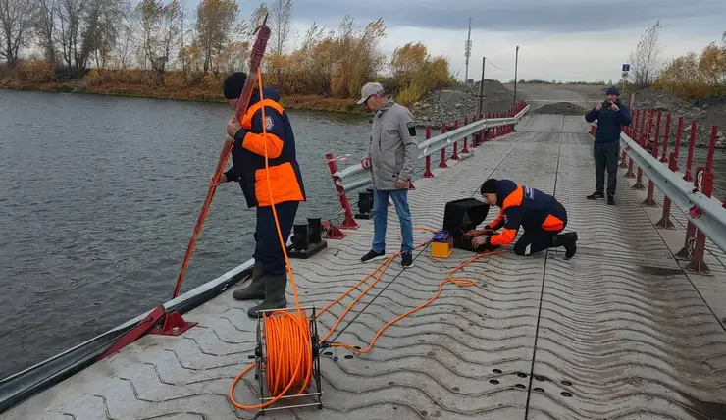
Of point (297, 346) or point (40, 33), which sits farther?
point (40, 33)

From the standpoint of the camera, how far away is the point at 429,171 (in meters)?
13.3

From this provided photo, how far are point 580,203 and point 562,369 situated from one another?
21.3 ft

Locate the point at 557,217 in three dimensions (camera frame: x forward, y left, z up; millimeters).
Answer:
(6809, -2190, -83)

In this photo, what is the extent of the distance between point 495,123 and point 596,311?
59.1 feet

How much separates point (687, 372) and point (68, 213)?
11.6m

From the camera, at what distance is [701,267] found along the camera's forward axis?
20.9ft

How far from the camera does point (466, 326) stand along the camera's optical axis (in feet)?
16.2

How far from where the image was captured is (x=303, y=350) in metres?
3.61

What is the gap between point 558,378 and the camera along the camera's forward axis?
405cm

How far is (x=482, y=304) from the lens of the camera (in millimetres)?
5445

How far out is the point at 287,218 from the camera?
4852mm

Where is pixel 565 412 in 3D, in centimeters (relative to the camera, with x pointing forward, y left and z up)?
(363, -121, -121)

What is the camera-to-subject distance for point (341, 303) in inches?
216

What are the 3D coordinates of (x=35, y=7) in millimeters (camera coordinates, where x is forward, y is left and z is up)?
(69938, 37791, 23400)

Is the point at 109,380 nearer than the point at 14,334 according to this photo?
Yes

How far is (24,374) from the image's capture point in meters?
4.12

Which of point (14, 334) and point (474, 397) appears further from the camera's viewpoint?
point (14, 334)

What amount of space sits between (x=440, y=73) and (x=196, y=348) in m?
55.1

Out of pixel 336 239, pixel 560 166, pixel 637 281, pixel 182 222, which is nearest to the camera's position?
pixel 637 281

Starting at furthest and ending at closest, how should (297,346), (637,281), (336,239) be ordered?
(336,239)
(637,281)
(297,346)

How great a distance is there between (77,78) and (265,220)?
71946 millimetres

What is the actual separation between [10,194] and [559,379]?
44.5 ft
